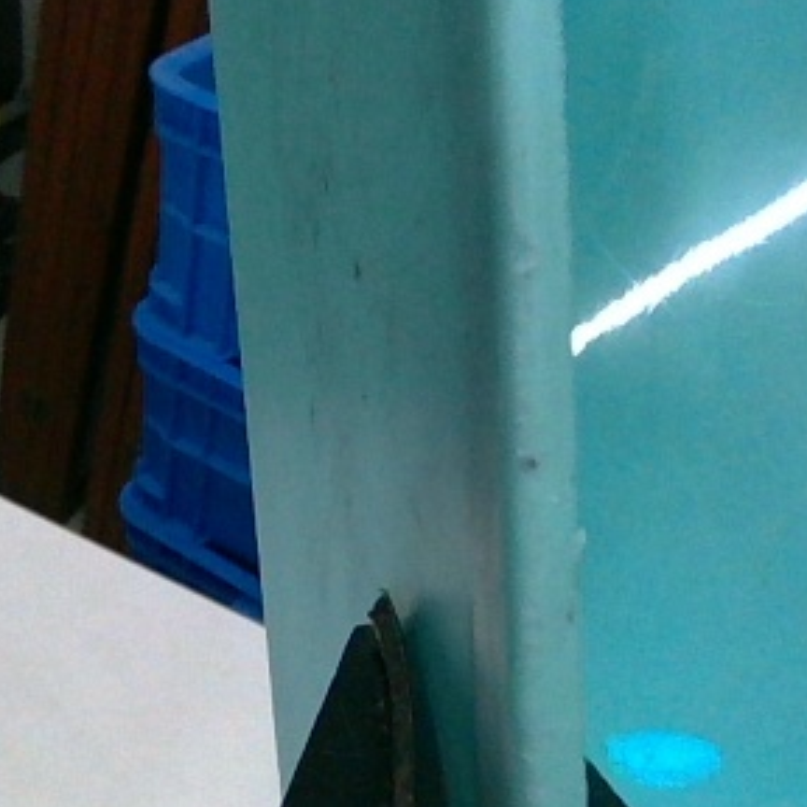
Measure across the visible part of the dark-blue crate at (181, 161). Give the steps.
Physical size ≈ 15.9 cm
Edge pixels: (172, 51), (197, 336)
Apparent size = √((197 - 172)² + (336 - 51)²) = 286 px
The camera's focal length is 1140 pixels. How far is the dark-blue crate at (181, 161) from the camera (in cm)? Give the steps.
Distance = focal length · physical size / apparent size = 1140 · 15.9 / 286 = 63.4 cm
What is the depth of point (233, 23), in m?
0.147
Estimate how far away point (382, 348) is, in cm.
9.2
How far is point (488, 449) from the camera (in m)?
0.064
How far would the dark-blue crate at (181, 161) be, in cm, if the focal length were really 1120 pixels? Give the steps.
Distance = focal length · physical size / apparent size = 1120 · 15.9 / 286 = 62.3 cm
